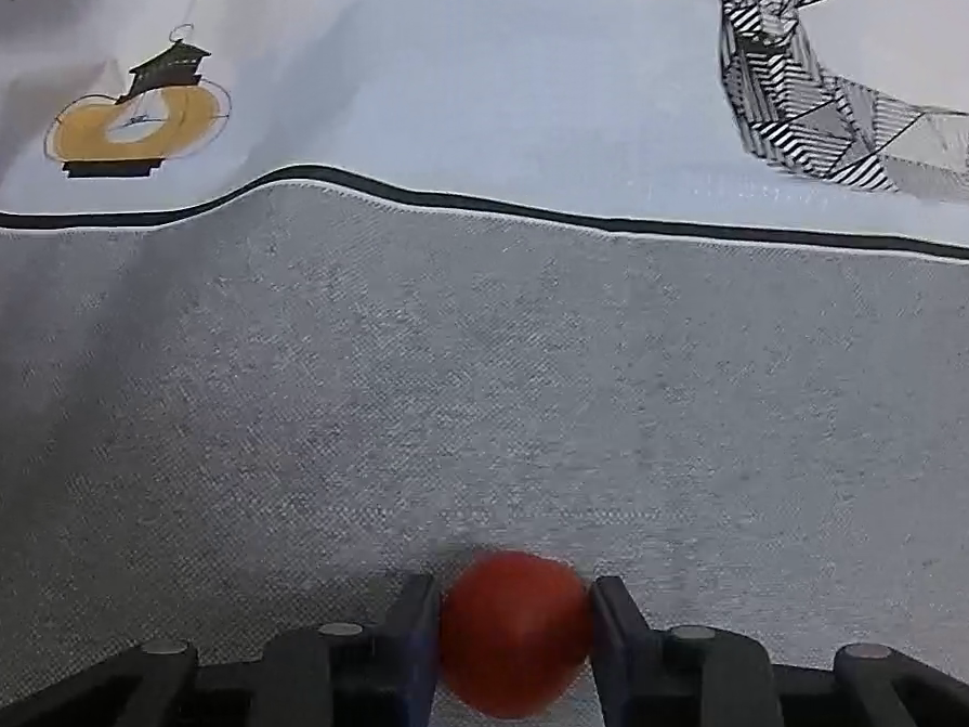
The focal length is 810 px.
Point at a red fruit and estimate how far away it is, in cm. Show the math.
Location: (514, 622)
Opposite edges: (509, 717), (521, 553)
Size in the image = √((521 - 509)² + (717 - 553)²) = 164 px
Actual size ≈ 3.1 cm
Distance from the camera = focal length × actual size / size in the image = 810 × 3.1 / 164 = 15.3 cm
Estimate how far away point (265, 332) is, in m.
0.194
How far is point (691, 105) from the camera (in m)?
0.263
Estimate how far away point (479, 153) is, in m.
0.234
